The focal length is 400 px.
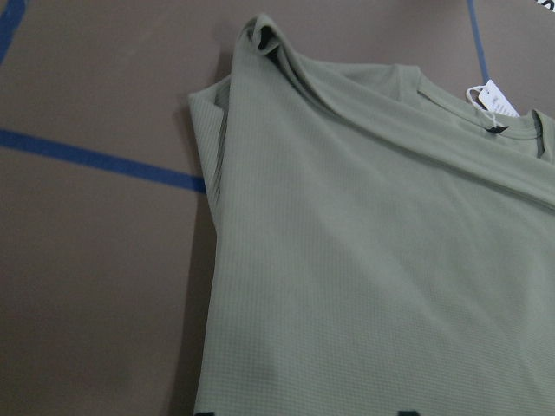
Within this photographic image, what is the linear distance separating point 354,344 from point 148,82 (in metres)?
0.201

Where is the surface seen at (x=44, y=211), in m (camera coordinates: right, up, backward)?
(-0.115, 0.000, -0.198)

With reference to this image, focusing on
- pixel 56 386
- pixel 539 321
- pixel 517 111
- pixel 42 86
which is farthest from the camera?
pixel 517 111

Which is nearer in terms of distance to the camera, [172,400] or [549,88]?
[172,400]

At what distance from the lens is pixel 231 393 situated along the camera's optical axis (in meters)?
0.202

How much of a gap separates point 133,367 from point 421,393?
16.7 centimetres

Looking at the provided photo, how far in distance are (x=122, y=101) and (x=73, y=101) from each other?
0.026 m

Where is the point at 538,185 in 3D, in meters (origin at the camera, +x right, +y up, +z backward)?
(0.246, 0.023, -0.380)

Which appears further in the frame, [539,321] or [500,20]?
[500,20]

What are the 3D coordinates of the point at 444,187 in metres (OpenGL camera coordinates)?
(0.133, 0.018, -0.322)

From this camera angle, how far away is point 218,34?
0.940ft

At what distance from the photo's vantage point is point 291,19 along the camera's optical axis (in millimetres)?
325

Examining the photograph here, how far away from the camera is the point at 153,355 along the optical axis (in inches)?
7.65

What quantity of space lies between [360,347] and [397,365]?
2.8cm

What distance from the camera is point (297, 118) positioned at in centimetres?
28.4

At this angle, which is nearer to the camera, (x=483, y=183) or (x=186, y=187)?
(x=186, y=187)

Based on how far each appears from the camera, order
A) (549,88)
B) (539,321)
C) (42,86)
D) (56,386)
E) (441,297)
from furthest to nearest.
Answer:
1. (549,88)
2. (539,321)
3. (441,297)
4. (42,86)
5. (56,386)

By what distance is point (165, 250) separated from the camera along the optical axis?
0.705 ft

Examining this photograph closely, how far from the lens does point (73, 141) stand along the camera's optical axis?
0.216 meters

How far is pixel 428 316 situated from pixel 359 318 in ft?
0.180

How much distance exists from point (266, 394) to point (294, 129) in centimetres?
16.8

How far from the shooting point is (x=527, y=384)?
28.3 centimetres

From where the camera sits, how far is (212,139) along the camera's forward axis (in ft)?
0.822
